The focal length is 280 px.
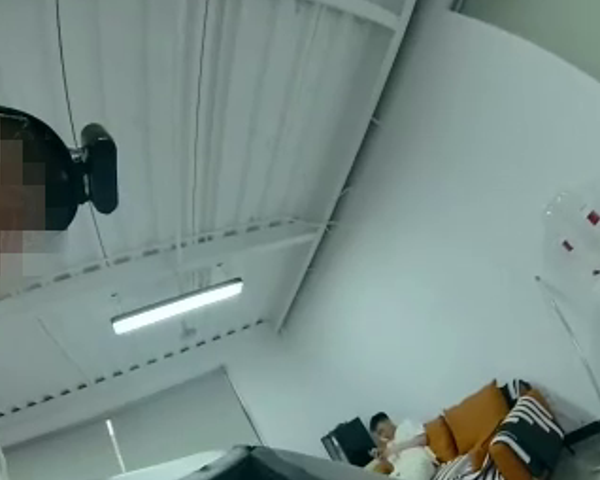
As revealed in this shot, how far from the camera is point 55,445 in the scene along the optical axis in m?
2.099

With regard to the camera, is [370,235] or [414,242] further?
[370,235]

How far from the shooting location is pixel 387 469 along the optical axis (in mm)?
1932

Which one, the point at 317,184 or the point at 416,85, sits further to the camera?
the point at 317,184

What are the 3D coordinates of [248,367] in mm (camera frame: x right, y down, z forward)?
(-698, 1764, 3633)

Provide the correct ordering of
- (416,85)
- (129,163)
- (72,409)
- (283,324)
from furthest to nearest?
(283,324), (72,409), (416,85), (129,163)

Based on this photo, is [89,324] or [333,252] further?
[333,252]

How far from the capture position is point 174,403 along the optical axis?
120.00 inches

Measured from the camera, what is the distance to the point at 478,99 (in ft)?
5.720

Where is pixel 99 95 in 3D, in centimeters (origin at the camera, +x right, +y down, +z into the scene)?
(-101.2, -82.9, 126.8)

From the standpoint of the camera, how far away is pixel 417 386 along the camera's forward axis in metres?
2.361

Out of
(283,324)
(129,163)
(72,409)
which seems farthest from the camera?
(283,324)

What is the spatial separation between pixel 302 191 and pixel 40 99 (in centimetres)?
214.7

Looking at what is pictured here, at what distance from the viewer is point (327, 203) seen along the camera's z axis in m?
2.815

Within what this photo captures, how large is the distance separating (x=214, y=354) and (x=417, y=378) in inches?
104.82

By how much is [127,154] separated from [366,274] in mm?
2255

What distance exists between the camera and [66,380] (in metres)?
2.343

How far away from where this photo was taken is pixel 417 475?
1566 millimetres

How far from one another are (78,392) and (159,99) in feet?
11.454

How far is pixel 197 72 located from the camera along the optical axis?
153.9cm

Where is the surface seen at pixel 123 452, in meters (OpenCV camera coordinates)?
(-2.093, 2.493, 2.365)

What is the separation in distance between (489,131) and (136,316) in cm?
279.8

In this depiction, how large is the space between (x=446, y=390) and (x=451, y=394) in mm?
58
